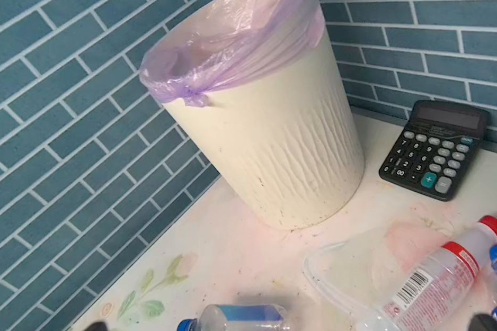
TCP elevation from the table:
35.3 centimetres.
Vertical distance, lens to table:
44.2 centimetres.
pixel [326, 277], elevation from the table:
0.0 centimetres.
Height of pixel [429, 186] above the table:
1.7 centimetres.
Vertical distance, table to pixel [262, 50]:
29.0 centimetres.
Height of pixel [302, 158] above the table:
13.2 centimetres.
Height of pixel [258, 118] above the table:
22.0 centimetres.
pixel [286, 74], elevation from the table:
24.9 centimetres.
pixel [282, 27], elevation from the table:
29.7 centimetres.
